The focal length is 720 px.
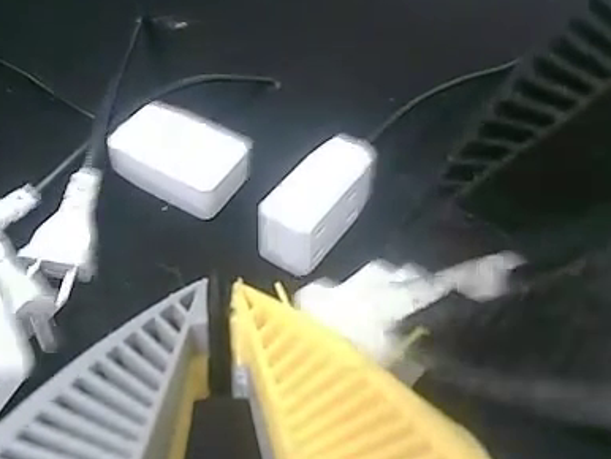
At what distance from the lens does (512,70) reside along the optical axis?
1.146ft

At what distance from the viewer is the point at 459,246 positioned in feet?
0.327

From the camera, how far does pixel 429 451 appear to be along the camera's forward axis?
81 mm

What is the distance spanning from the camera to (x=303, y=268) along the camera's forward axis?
257 mm

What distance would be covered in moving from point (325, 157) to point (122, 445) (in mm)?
184

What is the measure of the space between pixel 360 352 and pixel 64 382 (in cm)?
3.9

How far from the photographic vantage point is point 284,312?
0.110 metres

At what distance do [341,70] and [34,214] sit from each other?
0.154 metres

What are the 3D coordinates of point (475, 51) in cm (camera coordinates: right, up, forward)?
(8.5, 8.9, 35.5)

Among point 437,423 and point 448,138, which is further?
point 448,138

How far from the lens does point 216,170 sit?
26.5 cm

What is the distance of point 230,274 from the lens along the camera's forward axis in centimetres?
26.0

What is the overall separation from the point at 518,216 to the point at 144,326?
56 millimetres

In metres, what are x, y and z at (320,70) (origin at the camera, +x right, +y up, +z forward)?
(0.007, 0.075, 0.334)

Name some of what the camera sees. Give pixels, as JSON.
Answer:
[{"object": "held plug", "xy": [390, 290]}]

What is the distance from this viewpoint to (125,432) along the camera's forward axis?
0.089 m

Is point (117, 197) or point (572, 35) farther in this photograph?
point (117, 197)

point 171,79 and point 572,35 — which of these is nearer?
point 572,35
